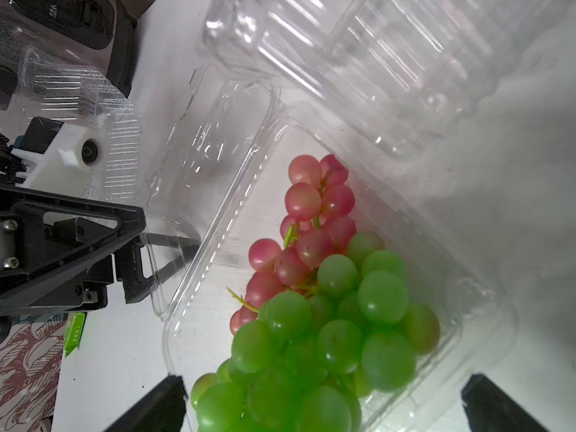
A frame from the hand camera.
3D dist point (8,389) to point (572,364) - 33.9 in
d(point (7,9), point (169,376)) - 19.5 in
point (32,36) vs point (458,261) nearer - point (458,261)
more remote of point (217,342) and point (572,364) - point (217,342)
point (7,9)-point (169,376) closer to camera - point (169,376)
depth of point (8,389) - 24.0 in
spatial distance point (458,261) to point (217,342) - 8.1 in
